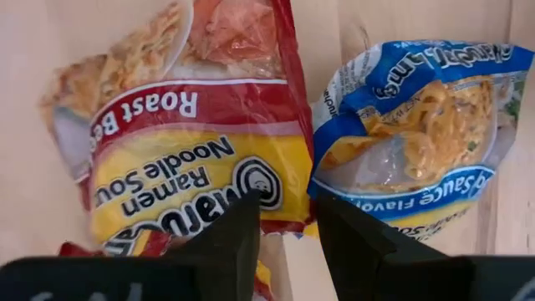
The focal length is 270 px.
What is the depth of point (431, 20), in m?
0.138
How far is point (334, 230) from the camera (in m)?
0.086
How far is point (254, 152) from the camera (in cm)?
9.7
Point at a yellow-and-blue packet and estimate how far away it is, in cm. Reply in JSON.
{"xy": [418, 125], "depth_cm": 10.2}
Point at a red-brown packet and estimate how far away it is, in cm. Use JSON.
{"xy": [276, 201], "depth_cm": 9.7}
